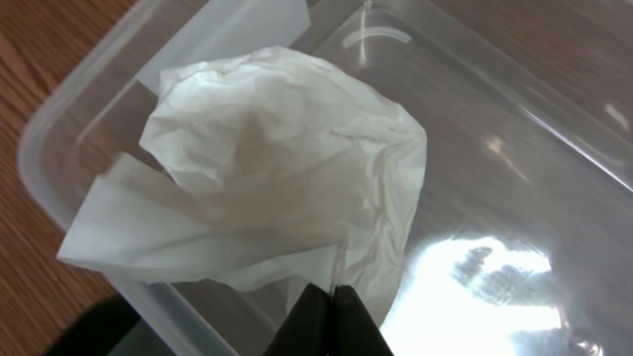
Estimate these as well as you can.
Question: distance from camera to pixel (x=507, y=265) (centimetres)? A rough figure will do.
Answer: 20 centimetres or so.

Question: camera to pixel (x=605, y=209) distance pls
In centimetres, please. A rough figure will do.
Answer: Somewhere near 20 centimetres.

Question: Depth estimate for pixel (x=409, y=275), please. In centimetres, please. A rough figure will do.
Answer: Depth: 20 centimetres.

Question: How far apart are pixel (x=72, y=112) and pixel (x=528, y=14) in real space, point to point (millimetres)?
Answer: They're about 188 millimetres apart.

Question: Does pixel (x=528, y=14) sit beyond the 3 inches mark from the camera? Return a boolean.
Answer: True

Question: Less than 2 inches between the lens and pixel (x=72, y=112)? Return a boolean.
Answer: False

